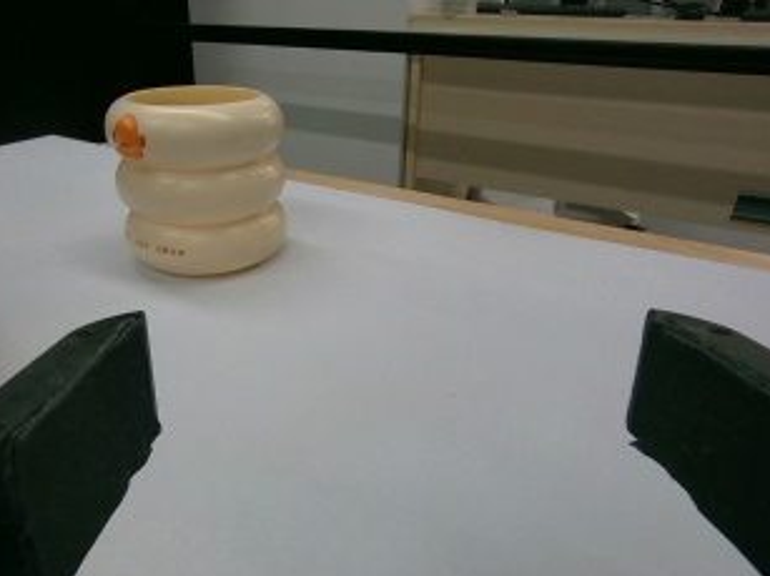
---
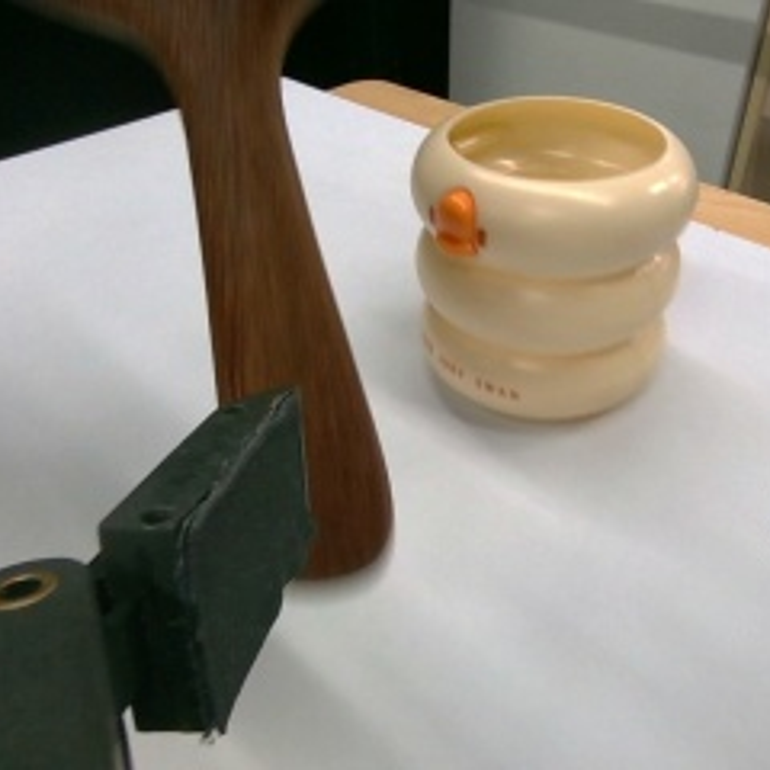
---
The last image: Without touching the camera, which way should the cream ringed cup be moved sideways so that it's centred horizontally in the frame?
Left.
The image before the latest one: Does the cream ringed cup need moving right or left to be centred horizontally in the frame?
Right.
